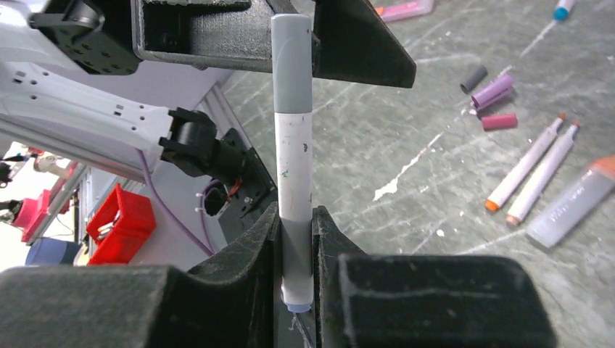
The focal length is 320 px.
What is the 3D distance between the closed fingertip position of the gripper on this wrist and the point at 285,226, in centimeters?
2.6

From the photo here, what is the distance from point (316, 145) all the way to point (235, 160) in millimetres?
149

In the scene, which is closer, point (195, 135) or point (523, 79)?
point (523, 79)

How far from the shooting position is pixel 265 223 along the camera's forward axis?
115mm

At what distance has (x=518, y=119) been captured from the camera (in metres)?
0.32

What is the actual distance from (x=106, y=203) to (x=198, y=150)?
1.270 feet

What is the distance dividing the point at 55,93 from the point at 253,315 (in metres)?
0.46

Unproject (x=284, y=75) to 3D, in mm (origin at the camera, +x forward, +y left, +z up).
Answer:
(106, 10, 33)

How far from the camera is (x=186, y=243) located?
58.7 centimetres

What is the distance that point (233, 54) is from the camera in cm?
12.7

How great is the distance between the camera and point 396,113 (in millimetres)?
415

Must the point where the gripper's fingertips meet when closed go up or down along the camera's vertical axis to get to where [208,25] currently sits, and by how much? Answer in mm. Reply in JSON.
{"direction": "up", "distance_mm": 81}

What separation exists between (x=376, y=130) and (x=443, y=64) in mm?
117

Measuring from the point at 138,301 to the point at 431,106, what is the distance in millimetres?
403

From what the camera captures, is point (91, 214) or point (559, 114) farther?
point (91, 214)

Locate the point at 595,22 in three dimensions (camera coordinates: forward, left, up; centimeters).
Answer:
(31.1, -28.1, 14.9)

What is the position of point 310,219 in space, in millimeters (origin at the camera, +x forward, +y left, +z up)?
(125, 1, -19)

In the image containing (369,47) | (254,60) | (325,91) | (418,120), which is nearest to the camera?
(254,60)

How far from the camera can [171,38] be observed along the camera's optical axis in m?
0.14

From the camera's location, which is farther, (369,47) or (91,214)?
(91,214)

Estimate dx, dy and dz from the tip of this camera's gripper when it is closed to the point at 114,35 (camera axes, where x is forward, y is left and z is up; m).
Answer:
(0.085, 0.144, 0.122)

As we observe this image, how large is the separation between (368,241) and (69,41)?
0.34 metres

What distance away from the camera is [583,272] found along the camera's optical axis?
0.25 meters

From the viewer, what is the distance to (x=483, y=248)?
0.30m

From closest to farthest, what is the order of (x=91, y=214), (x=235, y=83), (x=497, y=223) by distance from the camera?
(x=497, y=223) → (x=235, y=83) → (x=91, y=214)

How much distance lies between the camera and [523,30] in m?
0.35

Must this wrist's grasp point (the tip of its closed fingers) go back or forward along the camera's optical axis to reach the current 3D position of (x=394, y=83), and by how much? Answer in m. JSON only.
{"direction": "forward", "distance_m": 0.035}
